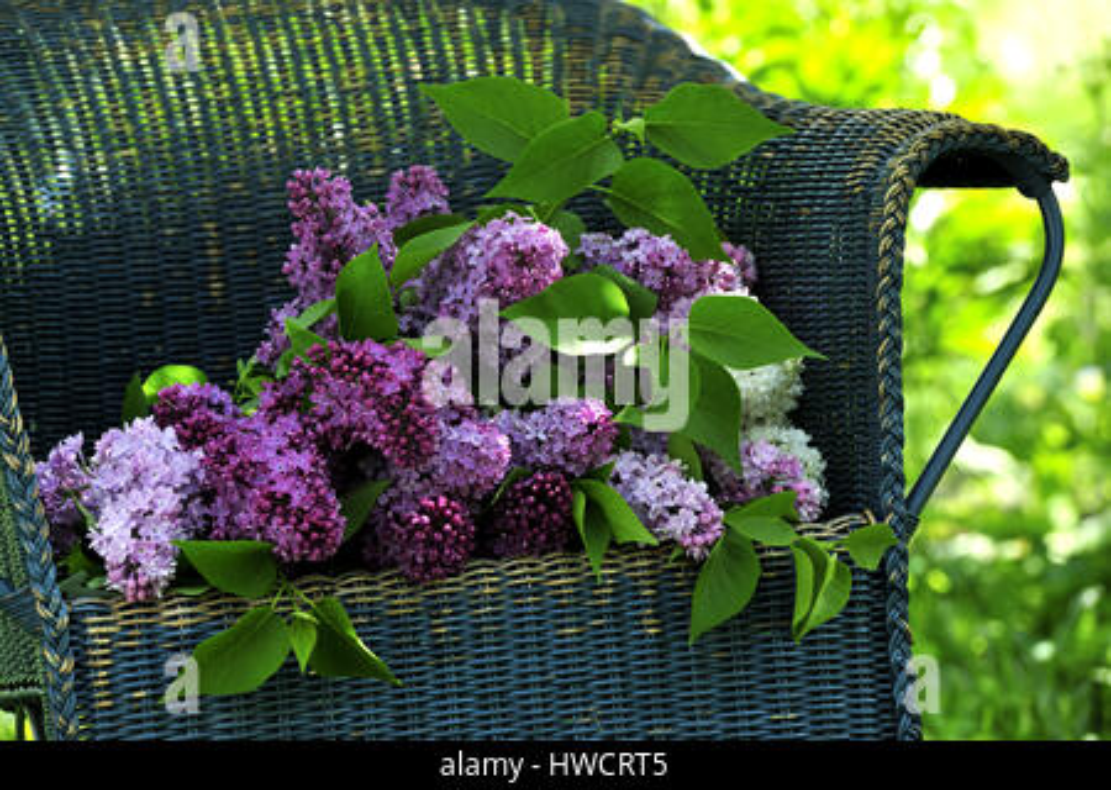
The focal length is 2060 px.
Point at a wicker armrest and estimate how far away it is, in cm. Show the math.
Pixel: (865, 235)
Edges: (860, 112), (909, 532)
Apparent size = √((909 − 860)² + (532 − 112)²) = 423 px
Actual size ≈ 29.4 cm
Depth = focal length × actual size / apparent size = 2060 × 29.4 / 423 = 143.2 cm
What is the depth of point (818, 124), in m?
1.49
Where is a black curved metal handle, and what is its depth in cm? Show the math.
Pixel: (1006, 346)
Edges: (917, 519), (1055, 196)
Apparent size = √((1055 − 917)² + (519 − 196)²) = 351 px
Actual size ≈ 24.0 cm
Depth = focal length × actual size / apparent size = 2060 × 24.0 / 351 = 140.9 cm
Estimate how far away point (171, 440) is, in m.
1.23
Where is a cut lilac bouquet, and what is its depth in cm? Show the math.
Pixel: (477, 396)
Edges: (55, 536), (759, 307)
Apparent size = √((759 − 55)² + (536 − 307)²) = 740 px
Actual size ≈ 45.3 cm
Depth = focal length × actual size / apparent size = 2060 × 45.3 / 740 = 126.1 cm
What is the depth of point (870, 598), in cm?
130.5
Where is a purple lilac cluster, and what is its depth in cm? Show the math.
Pixel: (341, 238)
Edges: (255, 356), (413, 166)
Apparent size = √((413 − 255)² + (356 − 166)²) = 247 px
Actual size ≈ 16.3 cm
Depth = focal length × actual size / apparent size = 2060 × 16.3 / 247 = 135.9 cm
